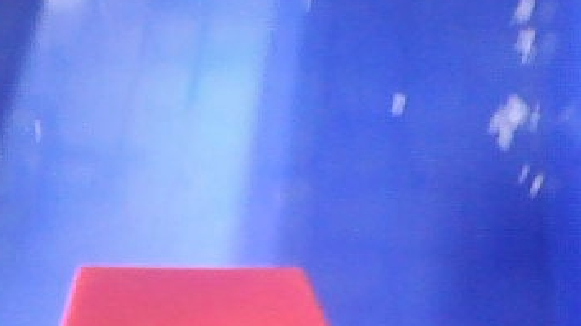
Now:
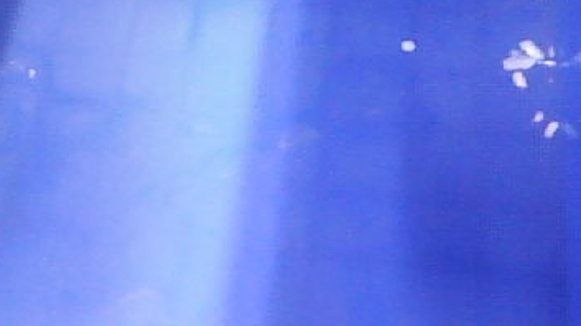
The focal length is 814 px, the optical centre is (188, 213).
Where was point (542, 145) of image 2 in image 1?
[528, 199]
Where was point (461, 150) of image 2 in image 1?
[451, 202]
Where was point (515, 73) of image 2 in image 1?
[503, 127]
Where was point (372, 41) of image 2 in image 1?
[364, 98]
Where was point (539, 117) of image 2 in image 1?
[525, 171]
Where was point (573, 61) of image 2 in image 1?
[557, 118]
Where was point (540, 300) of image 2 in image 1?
out of view
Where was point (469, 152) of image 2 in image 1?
[459, 204]
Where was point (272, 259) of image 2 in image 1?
hidden
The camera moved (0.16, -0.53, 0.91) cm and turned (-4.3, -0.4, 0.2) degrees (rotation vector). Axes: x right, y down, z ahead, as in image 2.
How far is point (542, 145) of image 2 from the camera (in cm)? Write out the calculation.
In image 1: (528, 199)
Lens distortion: small
With the camera's turn undone = (528, 199) rotated by (4.3, 0.4, -0.2) degrees = (536, 136)
Shift in y = 136 − 145 = -9 px, too small to triangulate
Depth ≈ 33.0 cm
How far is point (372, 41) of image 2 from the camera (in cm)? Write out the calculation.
In image 1: (364, 98)
Lens distortion: small
With the camera's turn undone = (364, 98) rotated by (4.3, 0.4, -0.2) degrees = (372, 34)
Shift in y = 34 − 41 = -7 px, too small to triangulate
Depth ≈ 35.8 cm
